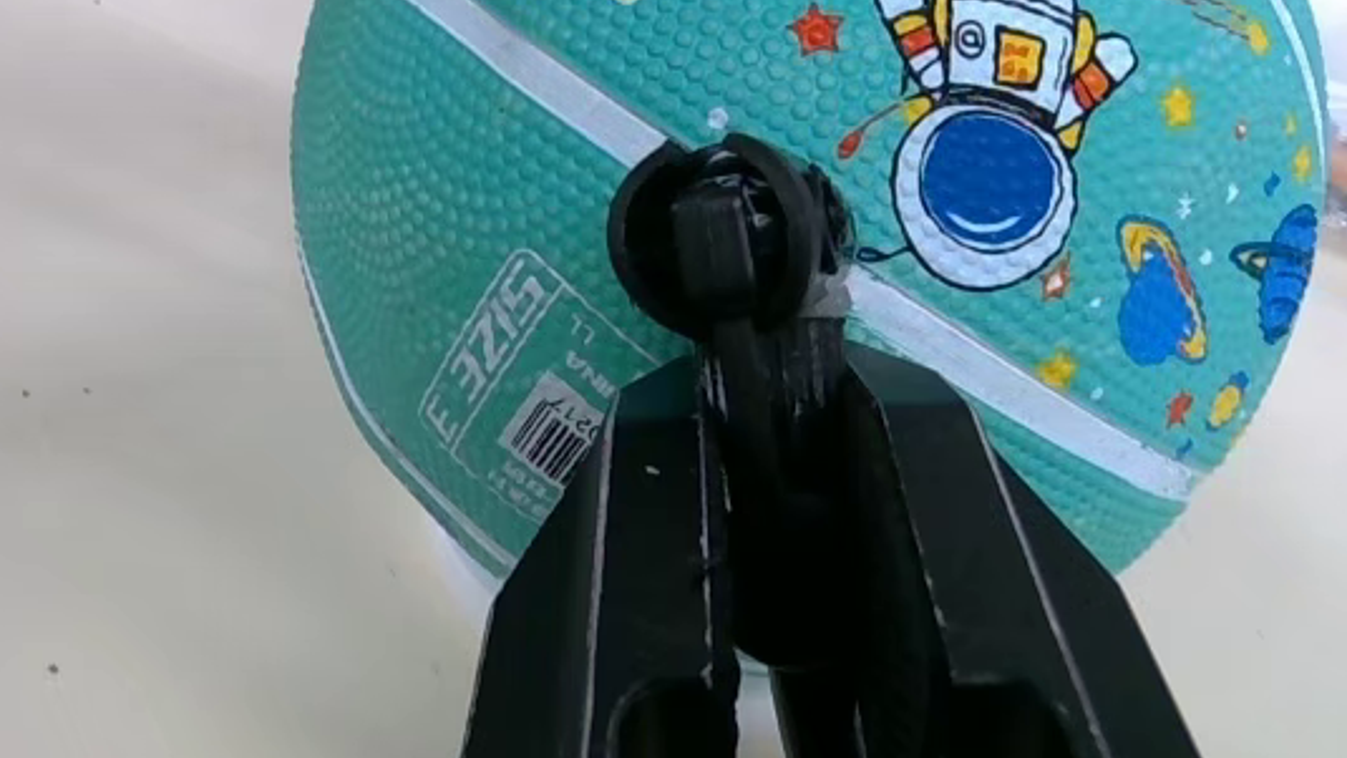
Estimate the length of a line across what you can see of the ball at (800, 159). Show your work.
Real span ~ 14.2 cm
Edge pixels: (293, 164), (1322, 155)
Apparent span = sqrt((1322 - 293)**2 + (164 - 155)**2) = 1029 px
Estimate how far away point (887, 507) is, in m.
0.07
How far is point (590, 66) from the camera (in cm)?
10.9
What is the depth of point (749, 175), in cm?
9.0
